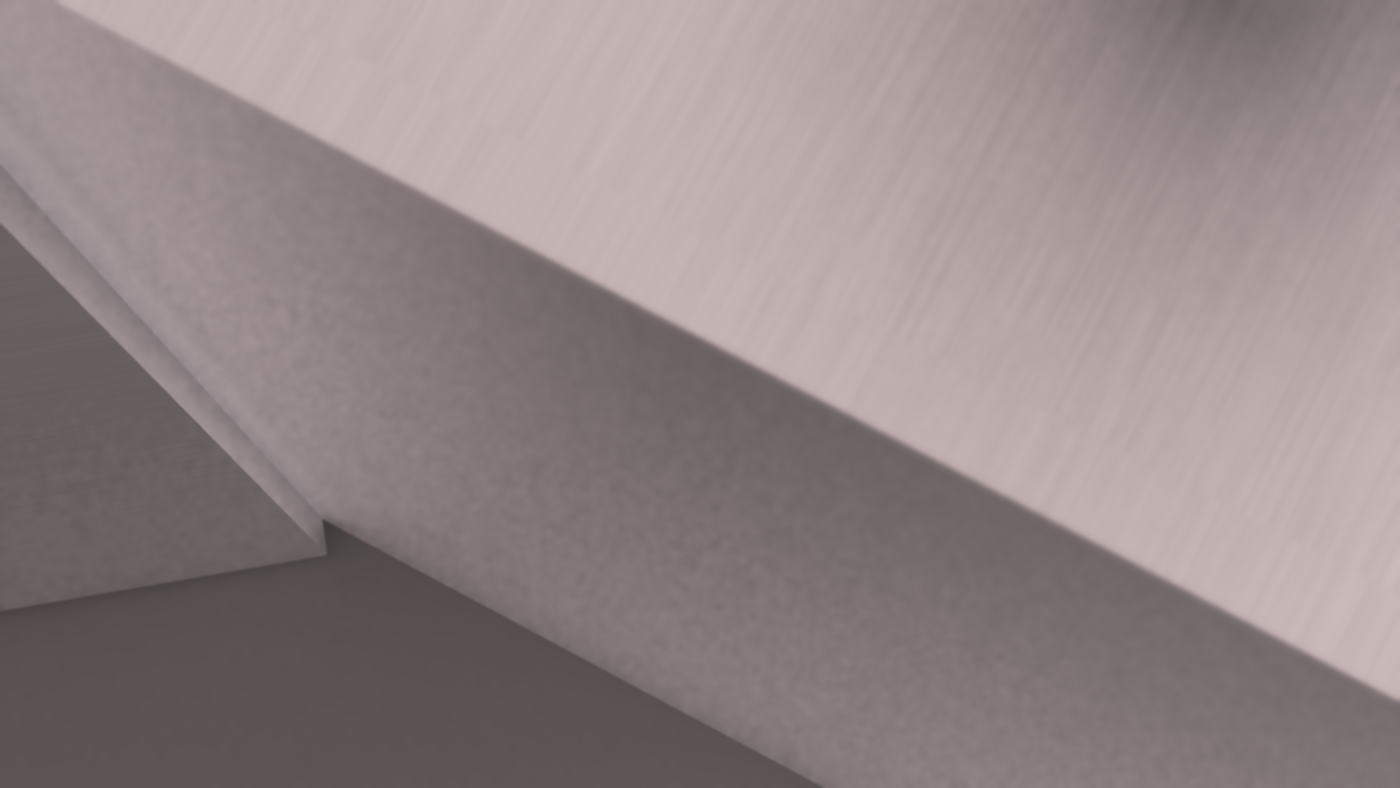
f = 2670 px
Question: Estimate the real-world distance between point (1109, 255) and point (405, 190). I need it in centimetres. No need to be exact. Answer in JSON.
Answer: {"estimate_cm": 6}

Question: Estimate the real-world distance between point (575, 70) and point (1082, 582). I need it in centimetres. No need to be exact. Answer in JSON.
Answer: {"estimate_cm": 7}

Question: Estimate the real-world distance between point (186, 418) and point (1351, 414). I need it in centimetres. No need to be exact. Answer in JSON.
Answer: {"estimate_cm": 30}

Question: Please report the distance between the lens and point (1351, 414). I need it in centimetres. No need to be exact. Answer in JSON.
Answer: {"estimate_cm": 23}

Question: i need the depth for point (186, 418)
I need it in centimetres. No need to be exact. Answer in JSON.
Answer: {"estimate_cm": 49}

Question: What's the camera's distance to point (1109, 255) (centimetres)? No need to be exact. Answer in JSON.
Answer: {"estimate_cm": 24}

